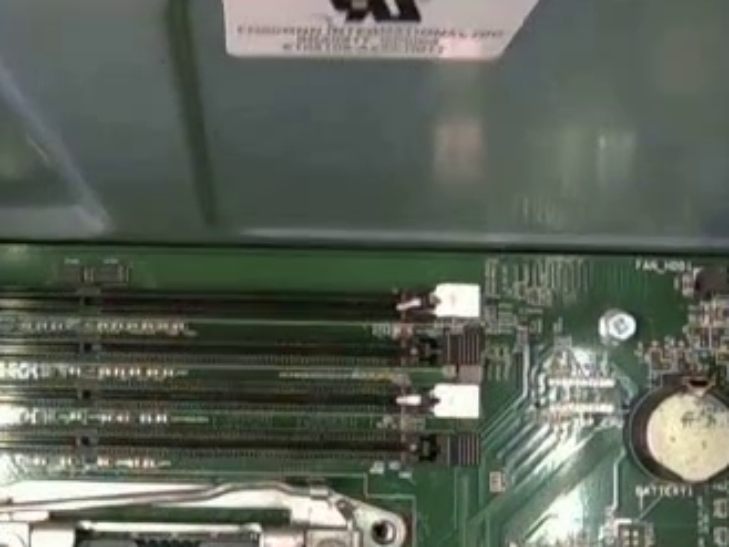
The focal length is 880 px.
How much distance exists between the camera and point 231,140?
128 millimetres

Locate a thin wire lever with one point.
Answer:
(173, 499)

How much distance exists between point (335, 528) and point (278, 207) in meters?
0.071

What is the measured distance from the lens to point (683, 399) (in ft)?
0.655

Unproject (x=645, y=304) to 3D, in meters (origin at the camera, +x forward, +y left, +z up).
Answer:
(0.208, -0.062, -0.007)

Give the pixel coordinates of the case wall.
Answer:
(198, 69)

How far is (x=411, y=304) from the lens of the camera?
0.637ft

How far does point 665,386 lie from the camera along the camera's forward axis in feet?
0.665

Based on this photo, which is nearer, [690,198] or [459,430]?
[690,198]

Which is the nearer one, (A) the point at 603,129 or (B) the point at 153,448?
(A) the point at 603,129

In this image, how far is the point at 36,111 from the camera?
0.380ft

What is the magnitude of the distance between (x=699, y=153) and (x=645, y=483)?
0.300 feet

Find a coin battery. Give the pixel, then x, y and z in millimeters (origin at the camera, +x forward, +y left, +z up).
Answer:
(692, 432), at (199, -70, -35)

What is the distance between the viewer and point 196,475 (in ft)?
0.615

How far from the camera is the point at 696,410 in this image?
20.0cm

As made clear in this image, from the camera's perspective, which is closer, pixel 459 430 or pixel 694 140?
pixel 694 140

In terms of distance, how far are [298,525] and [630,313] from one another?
0.290 feet

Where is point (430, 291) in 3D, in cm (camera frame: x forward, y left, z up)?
(18.9, -1.3, -0.4)

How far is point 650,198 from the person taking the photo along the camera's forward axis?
162 millimetres

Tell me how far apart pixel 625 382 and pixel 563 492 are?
1.12 inches
